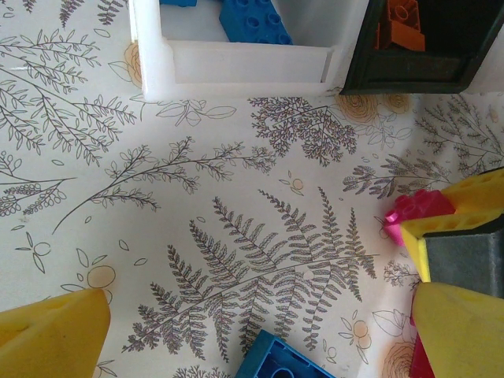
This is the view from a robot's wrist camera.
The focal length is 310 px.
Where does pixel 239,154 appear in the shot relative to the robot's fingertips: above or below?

above

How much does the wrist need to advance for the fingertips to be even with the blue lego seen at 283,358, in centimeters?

3cm

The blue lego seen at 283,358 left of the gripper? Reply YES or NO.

NO

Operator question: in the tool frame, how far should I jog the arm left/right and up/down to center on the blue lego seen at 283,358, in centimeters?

1cm to the right and 7cm down

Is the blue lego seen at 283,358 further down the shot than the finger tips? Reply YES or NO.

YES

